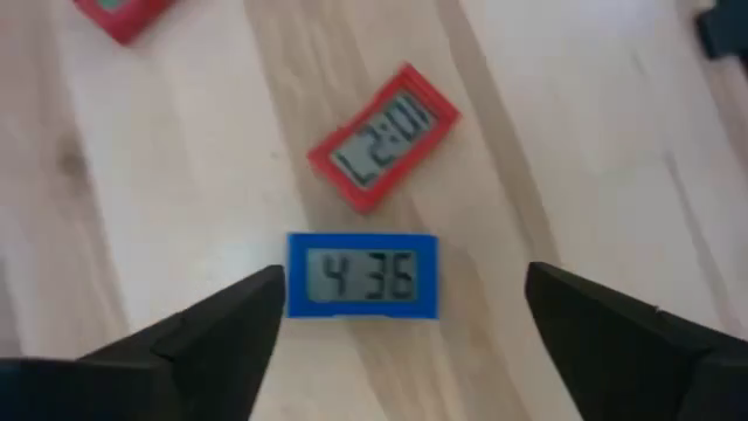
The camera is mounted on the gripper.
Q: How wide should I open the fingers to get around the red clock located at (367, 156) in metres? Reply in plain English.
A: roughly 0.034 metres
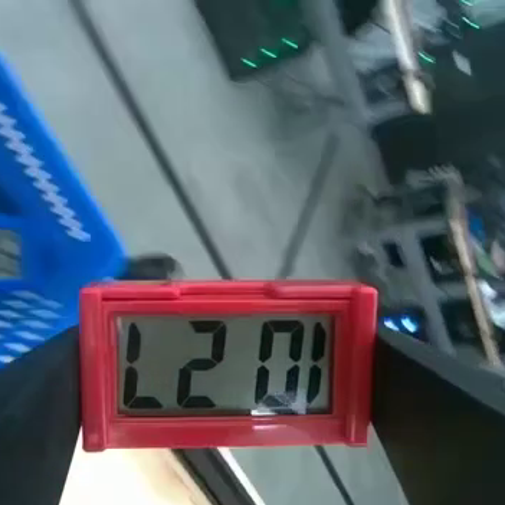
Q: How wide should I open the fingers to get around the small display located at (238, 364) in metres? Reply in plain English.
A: roughly 0.020 metres
